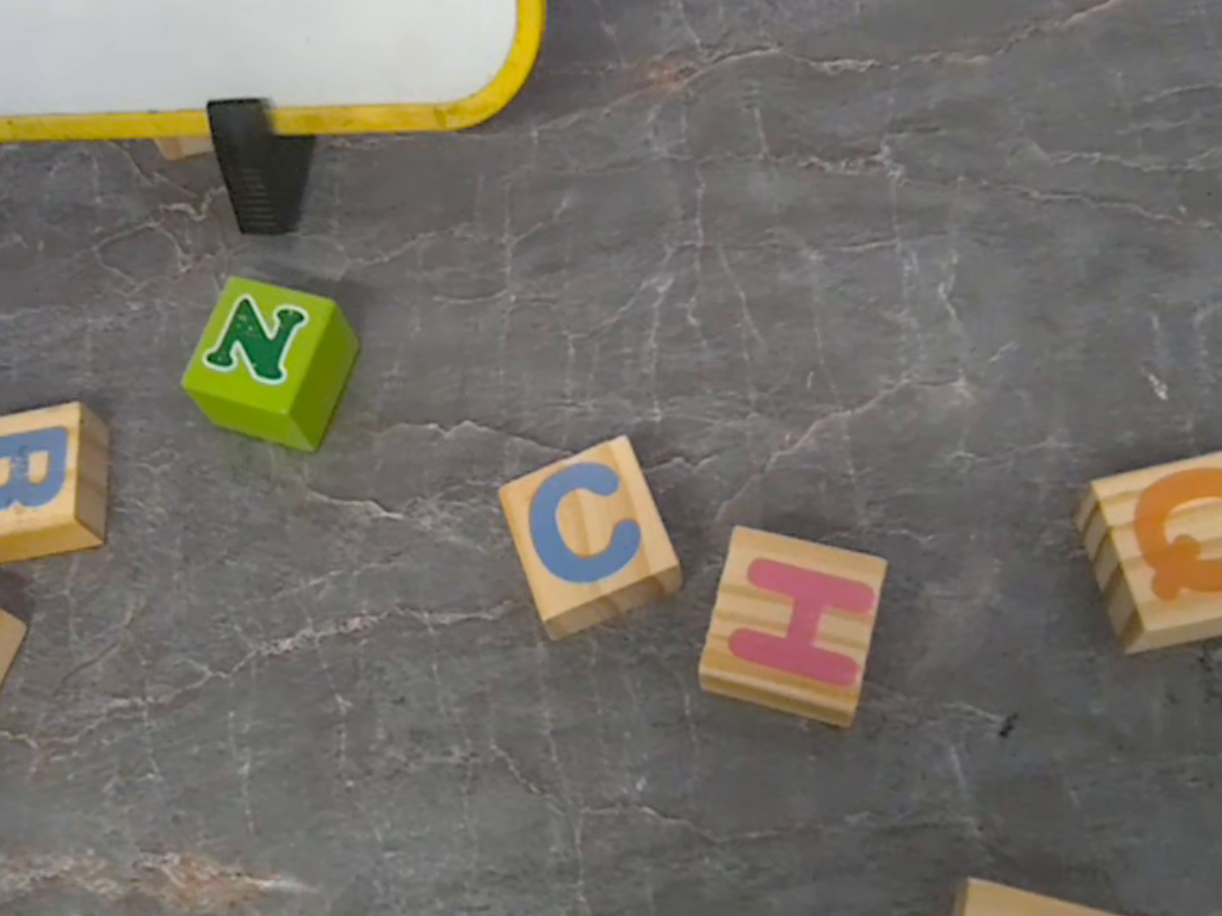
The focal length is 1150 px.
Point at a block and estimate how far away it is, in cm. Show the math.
Position in the image: (1192, 542)
Edge pixels: (1174, 463), (1216, 634)
Apparent span = √((1216 - 1174)² + (634 - 463)²) = 176 px
Actual span ≈ 3.1 cm
Depth = focal length · actual span / apparent span = 1150 · 3.1 / 176 = 20.3 cm
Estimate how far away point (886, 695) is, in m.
0.23
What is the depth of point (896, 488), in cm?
23.9
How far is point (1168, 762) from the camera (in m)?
0.21
